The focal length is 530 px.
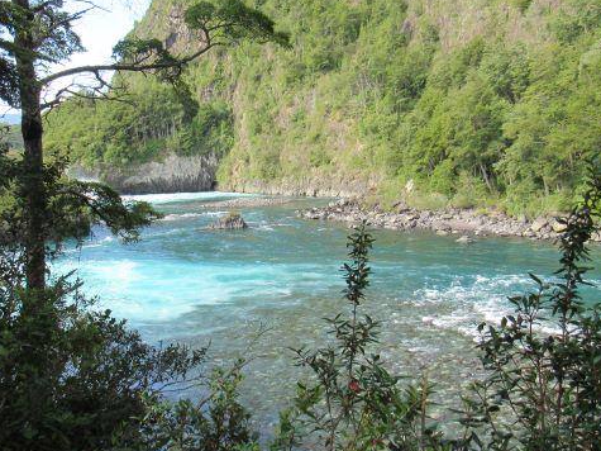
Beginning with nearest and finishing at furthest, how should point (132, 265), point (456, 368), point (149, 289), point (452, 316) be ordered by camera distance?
point (456, 368) < point (452, 316) < point (149, 289) < point (132, 265)

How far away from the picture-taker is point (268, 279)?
52.7 ft

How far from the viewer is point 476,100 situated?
107 ft

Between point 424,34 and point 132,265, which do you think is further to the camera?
point 424,34

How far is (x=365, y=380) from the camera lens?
2256 mm

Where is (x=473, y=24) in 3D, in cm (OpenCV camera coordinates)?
(1473, -1711, 4390)

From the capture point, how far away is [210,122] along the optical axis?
71.3 metres

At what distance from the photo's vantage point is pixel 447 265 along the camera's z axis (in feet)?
57.7

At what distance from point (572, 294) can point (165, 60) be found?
5.43 metres

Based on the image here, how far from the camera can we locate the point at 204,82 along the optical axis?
254ft

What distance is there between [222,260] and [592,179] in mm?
17561

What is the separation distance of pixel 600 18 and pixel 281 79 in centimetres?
4179

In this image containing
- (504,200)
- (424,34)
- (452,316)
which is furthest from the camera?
(424,34)

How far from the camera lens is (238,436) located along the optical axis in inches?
93.6

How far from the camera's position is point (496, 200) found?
30942 millimetres

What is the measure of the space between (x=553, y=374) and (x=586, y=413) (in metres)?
0.17

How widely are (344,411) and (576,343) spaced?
2.96ft

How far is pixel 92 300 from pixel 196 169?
6346 centimetres

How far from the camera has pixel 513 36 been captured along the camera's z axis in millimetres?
38754

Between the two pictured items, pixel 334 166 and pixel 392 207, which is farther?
pixel 334 166

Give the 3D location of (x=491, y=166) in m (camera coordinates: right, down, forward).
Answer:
(11.89, -3.73, 32.77)

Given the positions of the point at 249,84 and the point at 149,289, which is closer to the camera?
the point at 149,289

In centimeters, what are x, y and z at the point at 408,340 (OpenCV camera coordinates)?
(199, 210, 996)
